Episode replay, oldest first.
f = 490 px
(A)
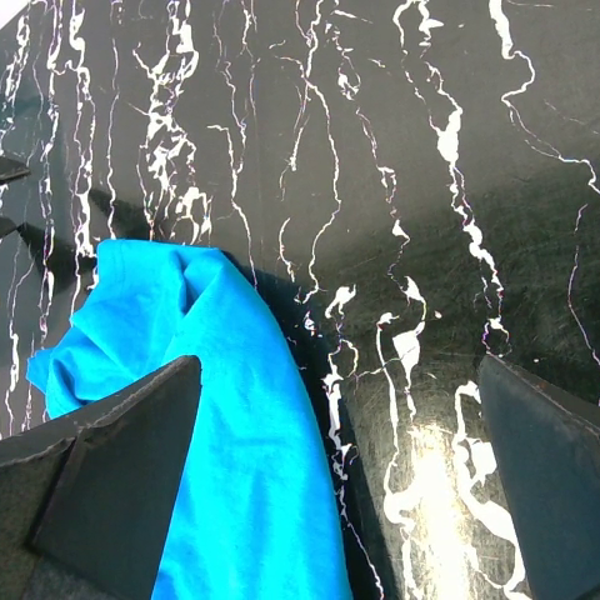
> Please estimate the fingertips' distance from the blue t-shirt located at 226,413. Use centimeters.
12.3 centimetres
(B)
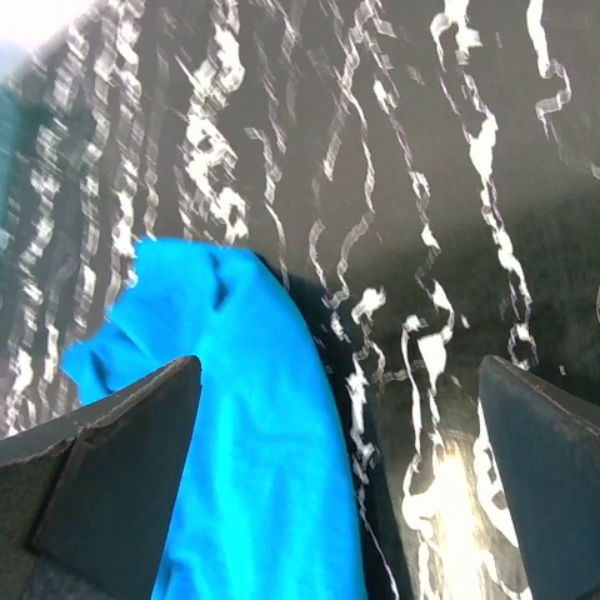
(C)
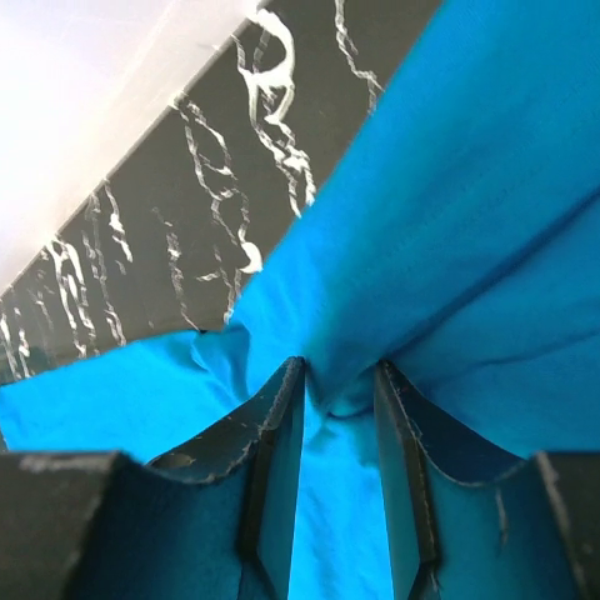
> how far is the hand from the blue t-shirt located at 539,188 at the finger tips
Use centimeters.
7.6 centimetres
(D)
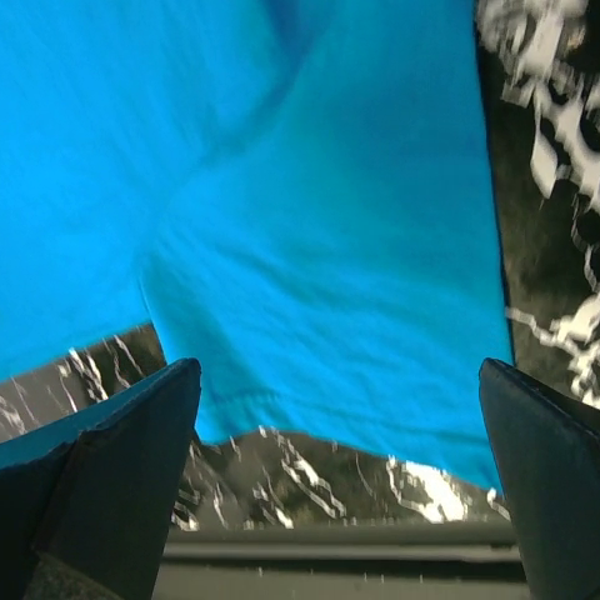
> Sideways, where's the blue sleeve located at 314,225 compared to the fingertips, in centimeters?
Left: 0.9 centimetres
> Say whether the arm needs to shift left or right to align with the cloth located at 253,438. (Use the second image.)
Left
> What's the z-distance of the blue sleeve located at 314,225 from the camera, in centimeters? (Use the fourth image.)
18.3 centimetres
